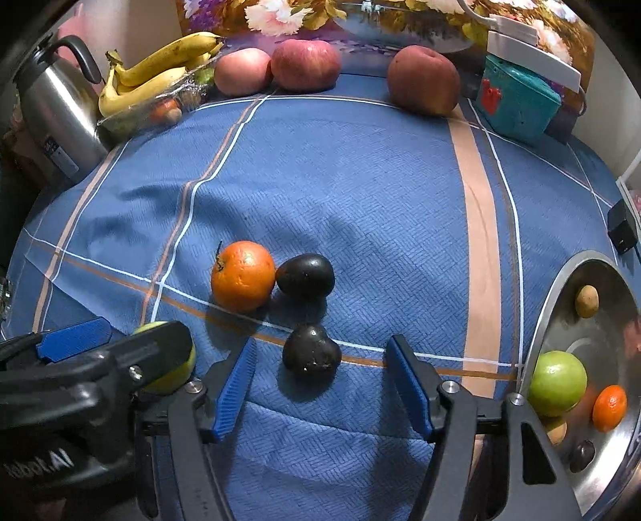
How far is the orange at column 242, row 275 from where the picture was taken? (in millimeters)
112 millimeters
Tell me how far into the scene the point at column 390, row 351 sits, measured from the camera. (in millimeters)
113 millimeters
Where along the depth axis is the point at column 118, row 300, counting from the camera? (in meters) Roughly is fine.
0.14 meters
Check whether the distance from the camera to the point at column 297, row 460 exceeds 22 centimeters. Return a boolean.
false
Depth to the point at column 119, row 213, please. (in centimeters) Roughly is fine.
17 centimeters
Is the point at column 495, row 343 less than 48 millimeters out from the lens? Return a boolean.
false
